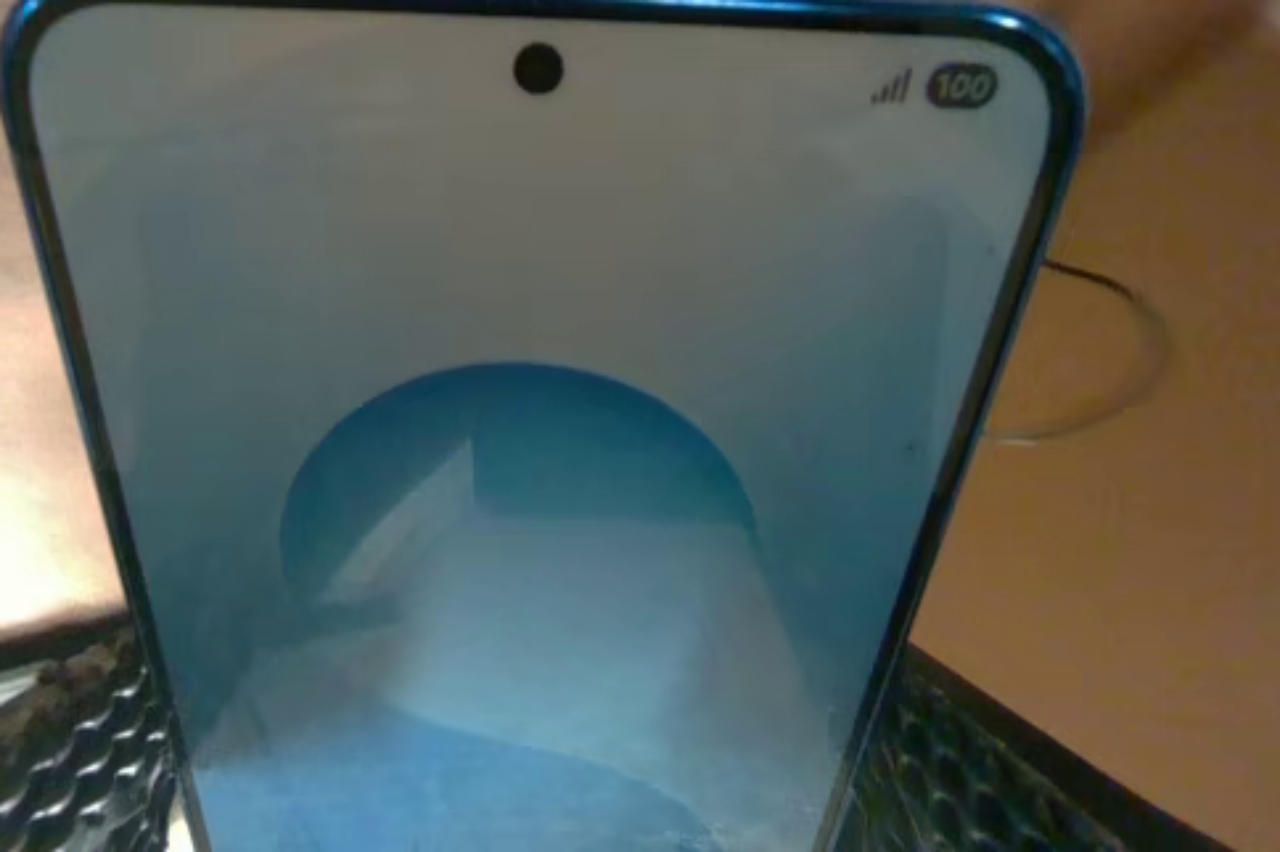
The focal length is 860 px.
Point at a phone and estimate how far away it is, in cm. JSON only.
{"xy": [540, 265], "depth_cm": 6.5}
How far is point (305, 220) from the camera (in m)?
0.063
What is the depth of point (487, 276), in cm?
6.5
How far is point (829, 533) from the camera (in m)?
0.076
